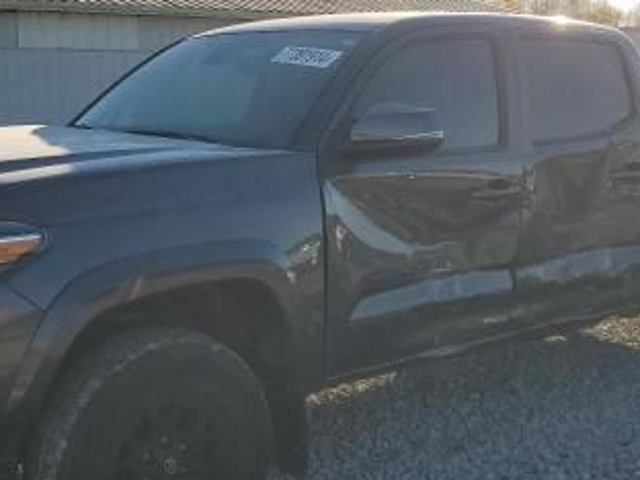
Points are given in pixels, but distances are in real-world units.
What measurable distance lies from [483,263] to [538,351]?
2183 millimetres

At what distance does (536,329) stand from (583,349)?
6.24 feet

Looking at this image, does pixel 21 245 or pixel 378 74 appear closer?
pixel 21 245

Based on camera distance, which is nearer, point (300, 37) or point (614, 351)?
point (300, 37)

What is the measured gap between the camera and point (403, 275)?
396 centimetres

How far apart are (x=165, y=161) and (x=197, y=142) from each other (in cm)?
49

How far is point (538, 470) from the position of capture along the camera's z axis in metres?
4.38

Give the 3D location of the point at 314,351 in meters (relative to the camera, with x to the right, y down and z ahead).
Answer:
(-0.02, 0.41, 3.71)

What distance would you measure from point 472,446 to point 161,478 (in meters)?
1.85

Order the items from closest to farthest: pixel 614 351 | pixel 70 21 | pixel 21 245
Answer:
pixel 21 245, pixel 614 351, pixel 70 21

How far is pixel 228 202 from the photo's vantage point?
3.42m

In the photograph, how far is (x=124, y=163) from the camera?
3.37 m

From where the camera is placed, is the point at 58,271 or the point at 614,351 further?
the point at 614,351

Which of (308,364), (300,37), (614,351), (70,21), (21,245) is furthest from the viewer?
(70,21)

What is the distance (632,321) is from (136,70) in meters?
4.00

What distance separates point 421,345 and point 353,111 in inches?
38.4

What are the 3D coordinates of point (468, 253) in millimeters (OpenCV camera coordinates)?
(613, 56, 4203)

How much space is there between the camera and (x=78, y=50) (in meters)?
18.5

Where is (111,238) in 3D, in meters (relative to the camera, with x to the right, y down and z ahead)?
(-0.65, 0.00, 3.13)

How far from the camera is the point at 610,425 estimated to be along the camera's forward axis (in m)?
4.96

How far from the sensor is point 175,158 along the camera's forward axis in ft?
11.4

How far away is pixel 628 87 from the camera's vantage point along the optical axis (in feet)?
16.8

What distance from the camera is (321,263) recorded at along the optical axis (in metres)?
3.66
